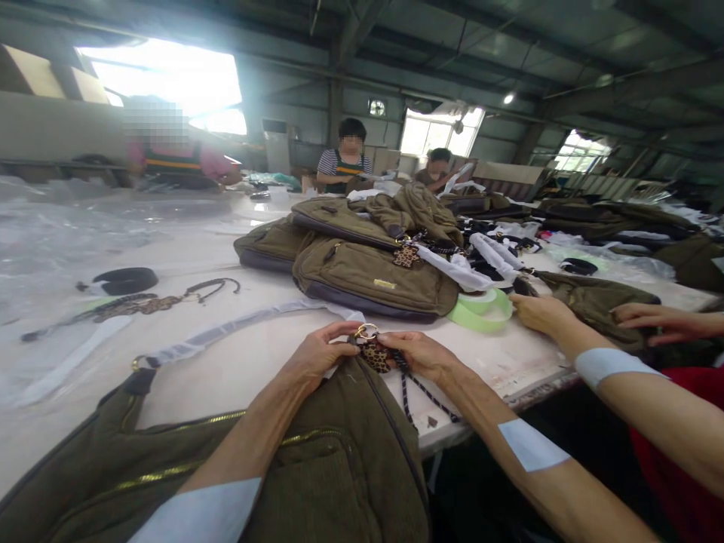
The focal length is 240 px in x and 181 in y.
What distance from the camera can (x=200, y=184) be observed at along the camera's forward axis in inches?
53.67

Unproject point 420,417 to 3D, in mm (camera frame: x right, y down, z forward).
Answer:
(74, 244, 295)

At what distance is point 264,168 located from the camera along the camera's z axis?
635.0 centimetres

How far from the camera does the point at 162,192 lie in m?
1.25

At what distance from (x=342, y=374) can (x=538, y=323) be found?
0.39 meters

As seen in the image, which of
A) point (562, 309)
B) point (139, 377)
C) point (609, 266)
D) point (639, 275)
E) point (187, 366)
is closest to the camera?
point (139, 377)

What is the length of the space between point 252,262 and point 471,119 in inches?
342.07

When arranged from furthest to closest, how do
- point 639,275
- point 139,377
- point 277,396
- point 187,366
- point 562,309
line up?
point 639,275, point 562,309, point 187,366, point 139,377, point 277,396

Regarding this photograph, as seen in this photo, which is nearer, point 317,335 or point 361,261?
point 317,335

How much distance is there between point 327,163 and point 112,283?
5.426 ft

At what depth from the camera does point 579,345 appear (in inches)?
14.66

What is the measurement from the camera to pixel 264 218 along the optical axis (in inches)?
42.34

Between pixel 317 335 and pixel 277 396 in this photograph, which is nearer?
pixel 277 396

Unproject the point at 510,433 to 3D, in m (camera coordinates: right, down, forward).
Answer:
(0.161, 0.231, 0.248)

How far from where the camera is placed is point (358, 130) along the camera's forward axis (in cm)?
163.1

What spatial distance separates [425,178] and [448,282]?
6.505 ft

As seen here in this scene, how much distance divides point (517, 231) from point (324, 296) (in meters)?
1.02

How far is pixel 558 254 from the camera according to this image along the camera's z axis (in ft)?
2.85

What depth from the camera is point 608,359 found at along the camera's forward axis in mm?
304

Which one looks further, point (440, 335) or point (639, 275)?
point (639, 275)

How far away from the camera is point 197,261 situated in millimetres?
645

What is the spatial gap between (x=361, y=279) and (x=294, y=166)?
7.46 metres

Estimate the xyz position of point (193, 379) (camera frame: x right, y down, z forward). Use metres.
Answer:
(-0.228, 0.193, 0.334)
